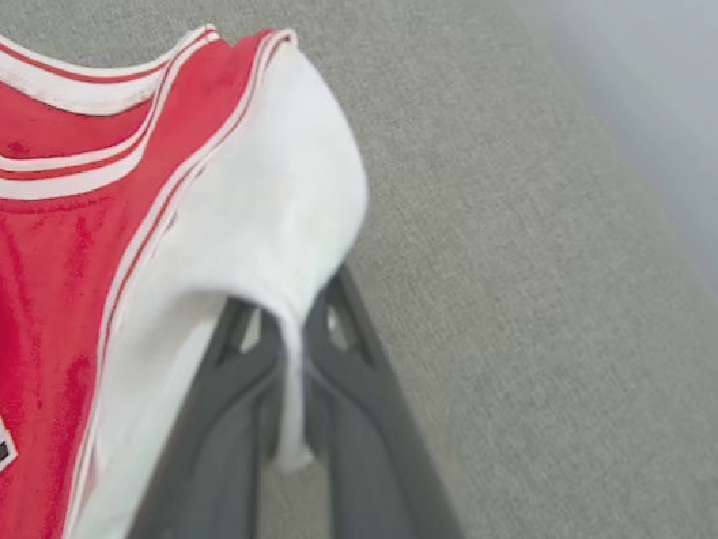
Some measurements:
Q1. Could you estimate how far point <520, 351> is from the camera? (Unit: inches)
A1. About 12.1 inches.

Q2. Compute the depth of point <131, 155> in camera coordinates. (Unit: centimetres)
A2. That's 25.9 centimetres.

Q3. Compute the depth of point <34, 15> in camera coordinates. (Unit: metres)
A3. 0.291 metres from the camera.

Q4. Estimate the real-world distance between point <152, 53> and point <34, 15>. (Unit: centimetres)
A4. 5.8 centimetres or so.

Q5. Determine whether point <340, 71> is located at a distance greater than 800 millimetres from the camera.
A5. No.

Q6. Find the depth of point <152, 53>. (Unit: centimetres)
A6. 30.2 centimetres, roughly.

